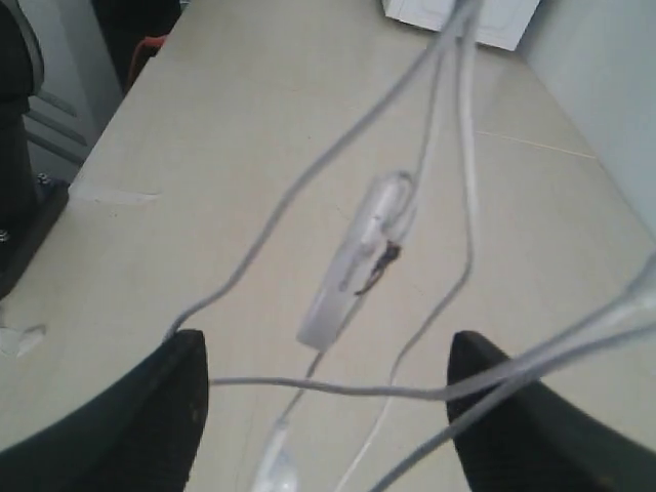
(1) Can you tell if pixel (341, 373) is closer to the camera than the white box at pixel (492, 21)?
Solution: Yes
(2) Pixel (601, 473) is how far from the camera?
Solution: That's 6.5 centimetres.
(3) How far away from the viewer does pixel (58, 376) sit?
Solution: Pixel (58, 376) sits about 34.9 centimetres away.
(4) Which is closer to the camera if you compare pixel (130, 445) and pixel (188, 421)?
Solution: Pixel (130, 445) is in front.
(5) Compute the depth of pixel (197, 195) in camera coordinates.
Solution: Pixel (197, 195) sits about 52.9 centimetres away.
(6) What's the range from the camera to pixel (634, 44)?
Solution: 79.4 centimetres.
